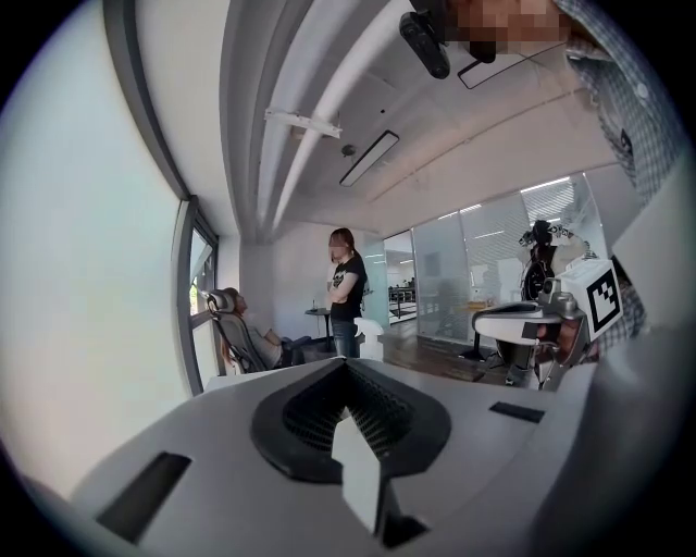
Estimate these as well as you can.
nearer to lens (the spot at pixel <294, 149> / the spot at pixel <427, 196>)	spot at pixel <294, 149>
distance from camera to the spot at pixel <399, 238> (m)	3.90
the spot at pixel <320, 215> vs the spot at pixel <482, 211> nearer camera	spot at pixel <482, 211>
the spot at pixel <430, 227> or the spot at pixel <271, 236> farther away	spot at pixel <430, 227>
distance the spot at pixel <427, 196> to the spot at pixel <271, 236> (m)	3.18
